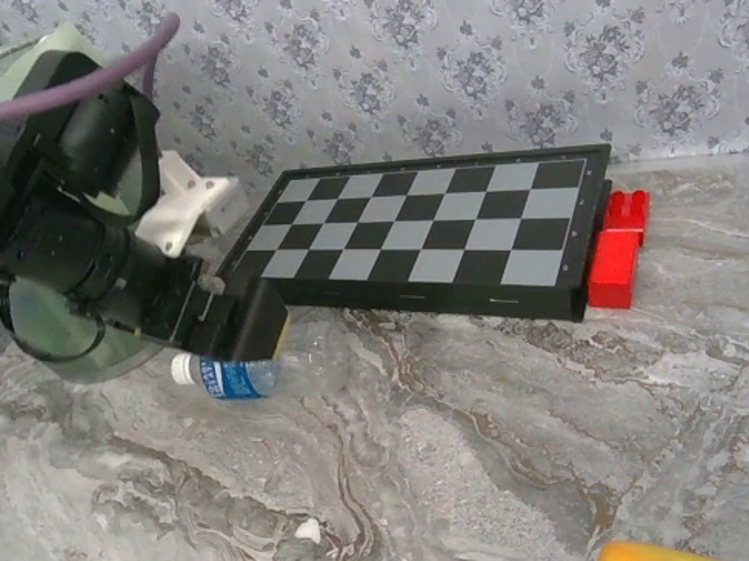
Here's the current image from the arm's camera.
Operator: Please report the distance between the lens and the bottle. I need it in inches.
Robot: 22.0 inches
Operator: What does the red block near (615, 257) measure lengthwise, in inches?
Robot: 2.6 inches
